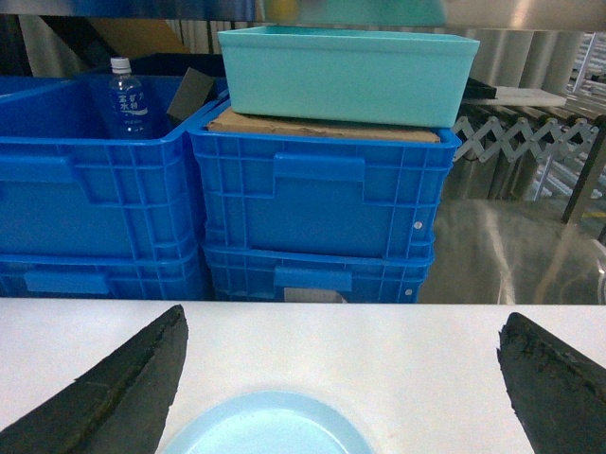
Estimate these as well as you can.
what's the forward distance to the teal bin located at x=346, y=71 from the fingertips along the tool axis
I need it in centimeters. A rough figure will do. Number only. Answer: 43
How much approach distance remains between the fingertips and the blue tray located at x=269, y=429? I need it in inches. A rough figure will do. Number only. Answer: 5
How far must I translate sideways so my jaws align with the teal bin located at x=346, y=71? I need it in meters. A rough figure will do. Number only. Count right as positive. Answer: 0.03
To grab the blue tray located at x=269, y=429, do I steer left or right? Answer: left
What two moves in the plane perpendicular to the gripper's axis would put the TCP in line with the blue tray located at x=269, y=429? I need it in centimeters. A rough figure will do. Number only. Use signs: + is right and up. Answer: [-5, -26]
